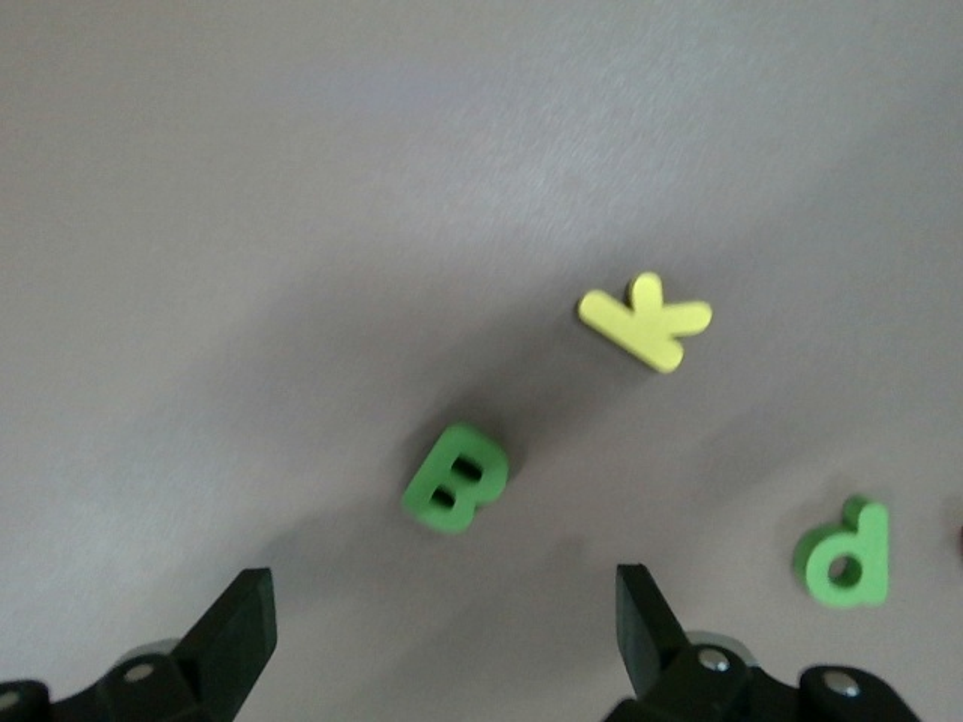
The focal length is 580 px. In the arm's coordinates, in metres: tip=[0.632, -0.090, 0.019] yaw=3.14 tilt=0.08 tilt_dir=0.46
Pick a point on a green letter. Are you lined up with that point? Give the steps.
Green letter: at (462, 474)
Spot straight below the gripper: (455, 538)
Gap right in the picture ≈ 0.003 m
Gap up in the picture ≈ 0.024 m
Picture right, in the arm's axes = (cos(yaw), sin(yaw)) = (cos(3.14), sin(3.14)) = (-1.000, 0.002)
Picture up, in the arm's axes = (-sin(yaw), cos(yaw)) = (-0.002, -1.000)
Move = gap right · picture right + gap up · picture up = 0.003 · (-1.000, 0.002) + 0.024 · (-0.002, -1.000) = (-0.003, -0.024) m
Target = tip + move = (0.632, -0.090) + (-0.003, -0.024) = (0.629, -0.114) m
Length of the move = √((-0.003)² + (-0.024)²) = 0.024 m
Lined up (within 0.02 m)? 0.024 ≥ 0.02, so no
